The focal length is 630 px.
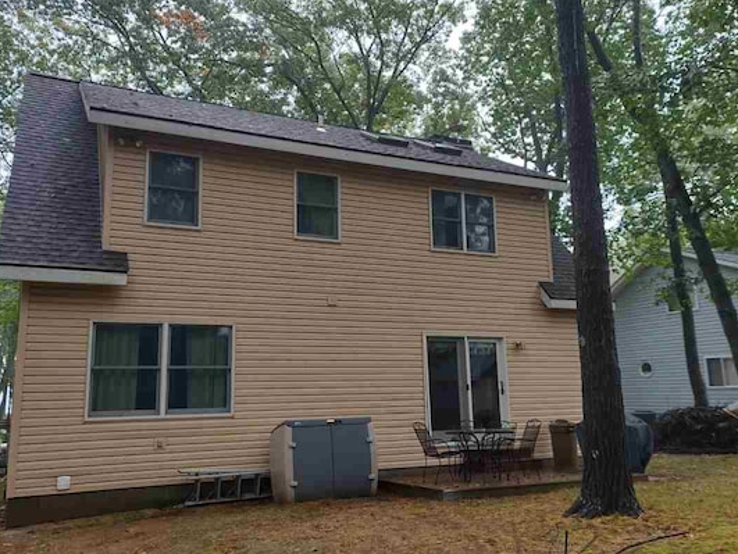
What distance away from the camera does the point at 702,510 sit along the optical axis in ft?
21.1

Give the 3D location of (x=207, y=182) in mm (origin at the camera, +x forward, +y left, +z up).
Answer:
(9295, 2364, 1387)

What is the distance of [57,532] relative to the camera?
6955 mm

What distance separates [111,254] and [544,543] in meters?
6.28

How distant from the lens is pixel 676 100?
12.8 metres

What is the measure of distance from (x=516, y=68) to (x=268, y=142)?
12025 millimetres

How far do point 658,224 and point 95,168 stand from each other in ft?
46.6

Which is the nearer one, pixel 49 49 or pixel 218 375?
pixel 218 375

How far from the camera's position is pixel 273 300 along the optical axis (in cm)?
939

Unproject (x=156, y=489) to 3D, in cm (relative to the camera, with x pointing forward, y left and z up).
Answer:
(815, 273, -273)

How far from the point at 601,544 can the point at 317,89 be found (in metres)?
20.8

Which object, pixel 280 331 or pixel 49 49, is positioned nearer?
pixel 280 331

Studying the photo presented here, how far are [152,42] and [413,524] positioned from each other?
19.9 meters

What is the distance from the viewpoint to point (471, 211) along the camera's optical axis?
37.2 feet

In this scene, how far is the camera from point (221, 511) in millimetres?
7922

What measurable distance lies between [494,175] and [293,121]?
180 inches

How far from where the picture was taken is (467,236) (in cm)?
1120

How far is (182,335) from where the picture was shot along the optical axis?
866 cm

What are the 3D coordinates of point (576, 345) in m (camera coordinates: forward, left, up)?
(11.54, -3.77, -1.24)

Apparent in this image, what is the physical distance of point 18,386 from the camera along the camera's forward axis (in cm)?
761

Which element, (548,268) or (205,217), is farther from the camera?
(548,268)

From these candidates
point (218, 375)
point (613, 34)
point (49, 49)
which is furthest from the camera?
point (49, 49)

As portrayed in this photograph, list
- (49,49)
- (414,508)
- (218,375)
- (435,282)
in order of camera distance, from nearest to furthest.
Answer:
(414,508)
(218,375)
(435,282)
(49,49)
